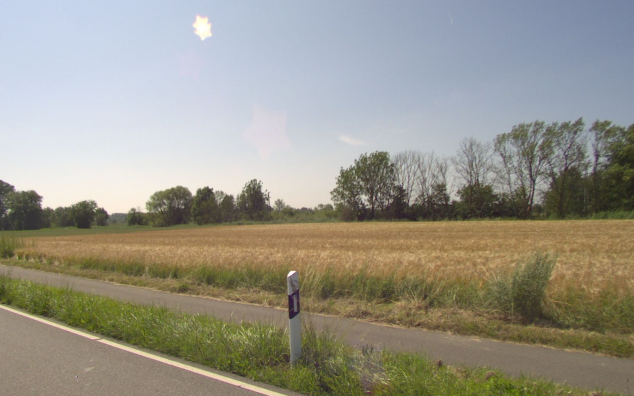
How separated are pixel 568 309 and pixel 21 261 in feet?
78.6

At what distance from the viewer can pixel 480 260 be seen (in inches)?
519

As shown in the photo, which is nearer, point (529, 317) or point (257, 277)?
point (529, 317)

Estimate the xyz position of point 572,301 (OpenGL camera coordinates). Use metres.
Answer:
(4.18, -1.68, -8.11)

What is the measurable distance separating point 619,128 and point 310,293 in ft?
231

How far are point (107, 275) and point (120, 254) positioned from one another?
4.97m

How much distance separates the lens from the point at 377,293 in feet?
32.0

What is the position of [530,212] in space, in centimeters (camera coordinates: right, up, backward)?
(3294, -238, -7679)

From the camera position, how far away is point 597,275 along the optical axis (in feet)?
31.9

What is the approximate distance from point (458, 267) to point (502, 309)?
376cm

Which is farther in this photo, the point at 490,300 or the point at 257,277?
the point at 257,277

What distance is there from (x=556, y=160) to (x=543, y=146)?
7334 millimetres

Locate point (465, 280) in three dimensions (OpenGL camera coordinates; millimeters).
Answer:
(2888, -1593, -9420)

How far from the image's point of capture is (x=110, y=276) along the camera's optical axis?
1519 centimetres

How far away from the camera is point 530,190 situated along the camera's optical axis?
78276mm

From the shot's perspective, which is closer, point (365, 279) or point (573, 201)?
point (365, 279)

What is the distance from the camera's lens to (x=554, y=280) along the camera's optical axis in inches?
312

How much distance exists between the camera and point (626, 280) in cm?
918

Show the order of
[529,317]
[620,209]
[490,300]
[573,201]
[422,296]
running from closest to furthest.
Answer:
1. [529,317]
2. [490,300]
3. [422,296]
4. [620,209]
5. [573,201]

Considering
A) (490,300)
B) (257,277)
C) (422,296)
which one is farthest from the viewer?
(257,277)

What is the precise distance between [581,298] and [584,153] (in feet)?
236

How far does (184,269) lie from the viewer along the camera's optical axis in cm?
1399

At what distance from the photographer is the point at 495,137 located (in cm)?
7978
